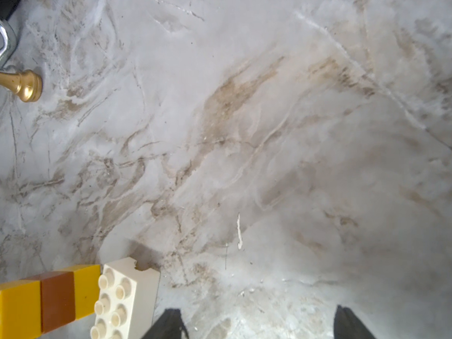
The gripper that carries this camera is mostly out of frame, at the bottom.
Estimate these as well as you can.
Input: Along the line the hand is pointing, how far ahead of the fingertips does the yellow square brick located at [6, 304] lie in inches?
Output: 1.5
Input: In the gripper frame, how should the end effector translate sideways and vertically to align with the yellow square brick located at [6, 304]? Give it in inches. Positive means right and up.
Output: [-5.8, -1.6]
